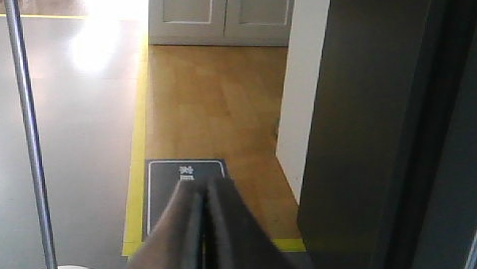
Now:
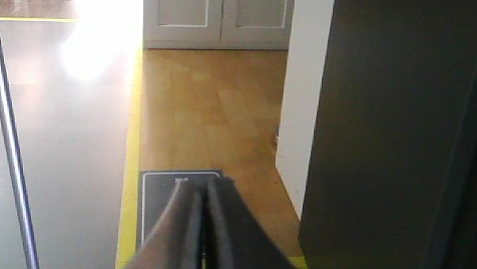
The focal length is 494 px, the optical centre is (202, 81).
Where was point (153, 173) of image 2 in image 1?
[159, 161]
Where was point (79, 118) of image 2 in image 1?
[87, 110]
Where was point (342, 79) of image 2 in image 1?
[337, 68]
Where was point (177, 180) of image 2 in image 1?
[182, 168]
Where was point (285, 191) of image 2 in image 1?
[284, 178]
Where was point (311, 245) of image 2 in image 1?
[308, 227]
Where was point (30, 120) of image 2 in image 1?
[40, 112]
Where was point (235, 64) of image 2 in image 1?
[238, 60]
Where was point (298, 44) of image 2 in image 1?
[297, 38]
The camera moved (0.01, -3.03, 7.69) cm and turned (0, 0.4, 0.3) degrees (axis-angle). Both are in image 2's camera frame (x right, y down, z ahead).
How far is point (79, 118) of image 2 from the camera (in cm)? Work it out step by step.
Match in image 1: (87, 110)
Lens distortion: small
With the camera's turn undone = (87, 110) rotated by (0, -0.4, -0.3) degrees = (84, 111)
Shift in y = 111 - 118 = -7 px, too small to triangulate
Estimated depth ≈ 224.6 cm
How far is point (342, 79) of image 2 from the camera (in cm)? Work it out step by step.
Match in image 1: (337, 68)
Lens distortion: small
With the camera's turn undone = (337, 68) rotated by (0, -0.4, -0.3) degrees = (333, 67)
Shift in y = 67 - 79 = -12 px
Pixels from centre = 67 - 81 = -14 px
Depth = (focal length * move down - pixels from centre * move ahead) / shift = (494 * (-3.03) - (-14) * 7.69) / (-12) = (-1496.82 - (-107.66)) / (-12) = -1389.16 / (-12) = 115.8 cm
